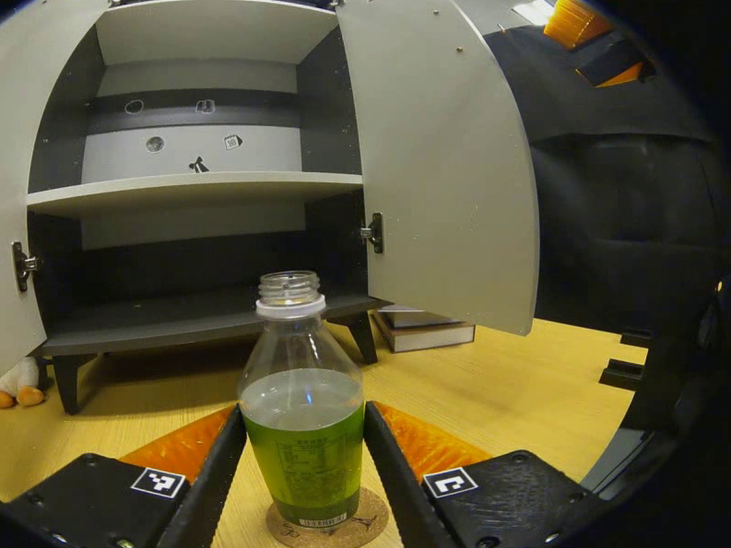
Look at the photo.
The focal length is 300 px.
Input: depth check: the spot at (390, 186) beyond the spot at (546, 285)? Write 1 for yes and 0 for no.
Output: 0
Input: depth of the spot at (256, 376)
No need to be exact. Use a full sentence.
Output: Relative to the camera, the spot at (256, 376) sits at a depth of 11 cm.
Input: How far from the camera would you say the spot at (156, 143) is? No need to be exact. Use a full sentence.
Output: From where the picture was taken, the spot at (156, 143) is about 44 cm away.
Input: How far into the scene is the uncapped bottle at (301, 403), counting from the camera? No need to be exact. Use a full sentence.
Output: By my estimate, the uncapped bottle at (301, 403) is 11 cm from the camera.
